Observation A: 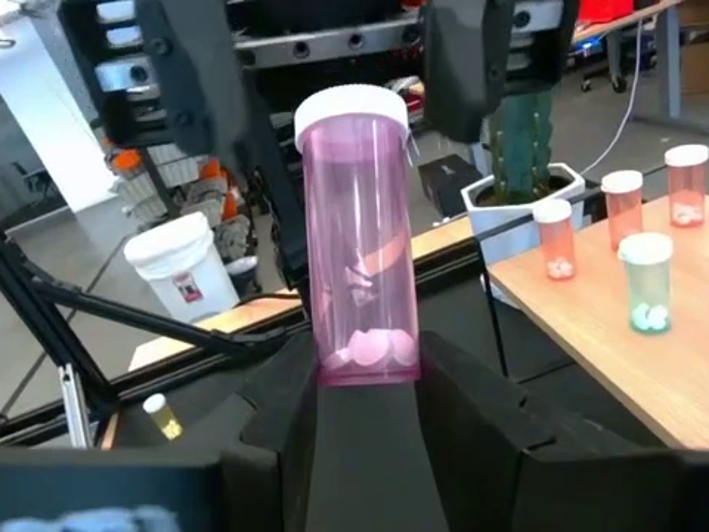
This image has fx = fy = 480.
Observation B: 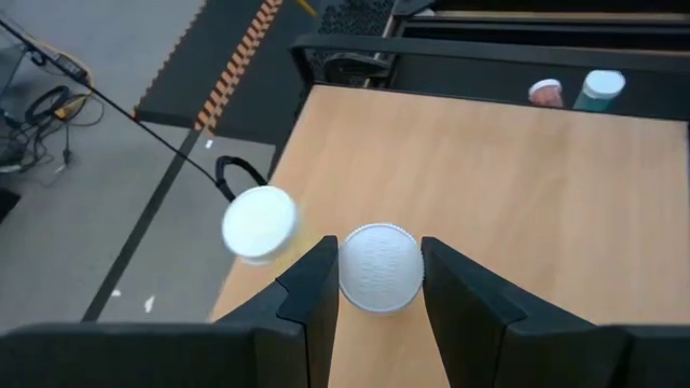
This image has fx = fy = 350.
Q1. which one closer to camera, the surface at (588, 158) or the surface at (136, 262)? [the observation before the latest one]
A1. The surface at (136, 262).

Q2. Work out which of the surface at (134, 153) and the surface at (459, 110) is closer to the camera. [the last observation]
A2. The surface at (459, 110).

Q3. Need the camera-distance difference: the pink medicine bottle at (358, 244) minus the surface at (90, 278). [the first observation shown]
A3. Approximately -11.6 feet.

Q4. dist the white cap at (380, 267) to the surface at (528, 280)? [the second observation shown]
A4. Approximately 0.3 feet.

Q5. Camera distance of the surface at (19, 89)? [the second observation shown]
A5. Approximately 6.7 feet.

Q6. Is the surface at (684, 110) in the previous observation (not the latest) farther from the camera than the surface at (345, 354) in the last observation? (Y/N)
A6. Y.

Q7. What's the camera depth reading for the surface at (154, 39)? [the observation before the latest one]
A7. Approximately 0.5 feet.

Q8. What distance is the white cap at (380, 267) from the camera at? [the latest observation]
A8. Approximately 0.3 feet.

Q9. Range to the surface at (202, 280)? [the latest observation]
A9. Approximately 4.2 feet.

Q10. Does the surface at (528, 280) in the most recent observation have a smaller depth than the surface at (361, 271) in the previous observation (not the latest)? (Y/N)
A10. N.

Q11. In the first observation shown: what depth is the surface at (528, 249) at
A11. Approximately 1.5 feet.

